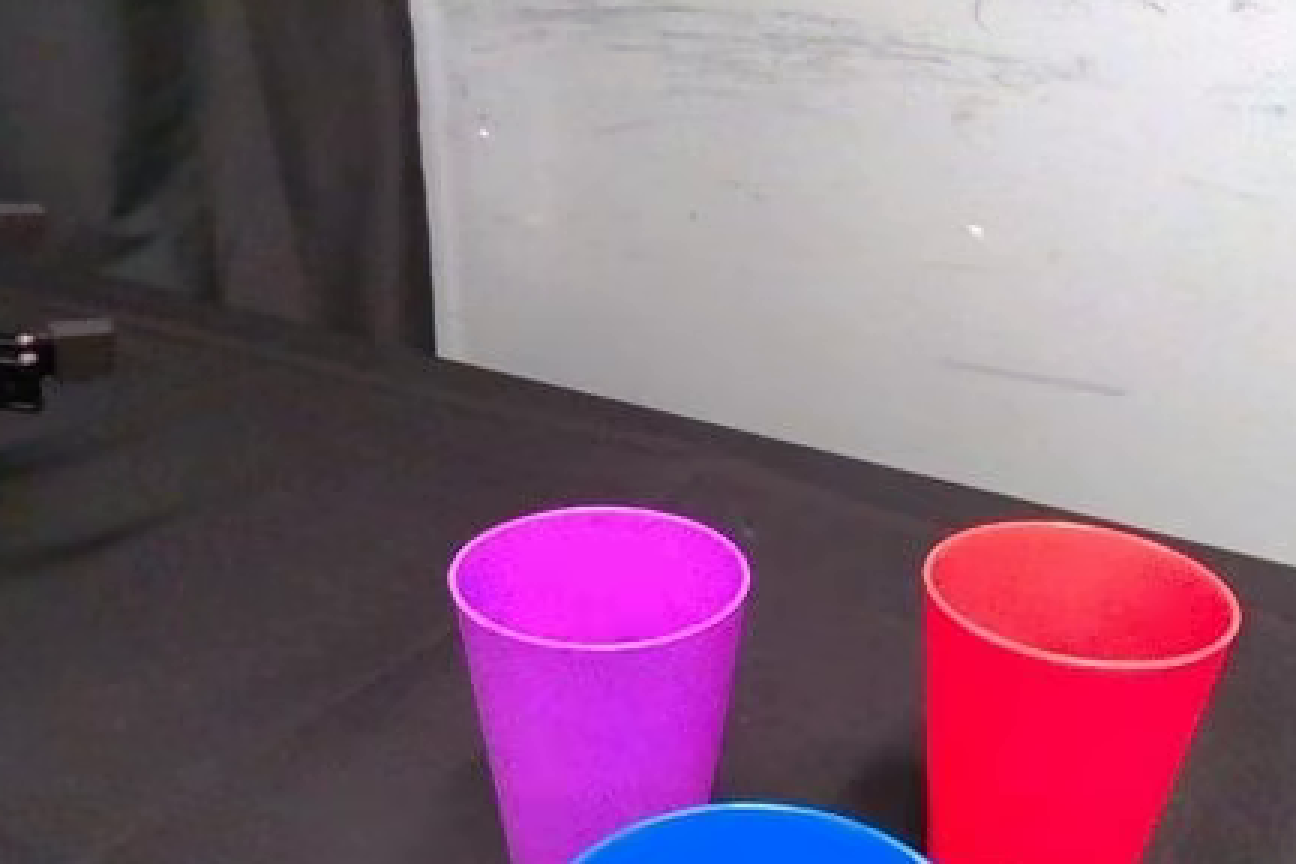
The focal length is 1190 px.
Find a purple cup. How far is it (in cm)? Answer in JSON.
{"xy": [598, 613], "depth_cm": 28.7}
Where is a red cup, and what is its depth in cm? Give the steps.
Location: (1072, 772)
Edges: (929, 670), (1175, 773)
Size in the image = √((1175 − 929)² + (773 − 670)²) = 267 px
Real size ≈ 5.3 cm
Depth = focal length × real size ÷ size in the image = 1190 × 5.3 ÷ 267 = 23.6 cm
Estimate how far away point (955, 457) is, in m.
0.81
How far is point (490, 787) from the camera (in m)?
0.31
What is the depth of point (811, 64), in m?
0.76
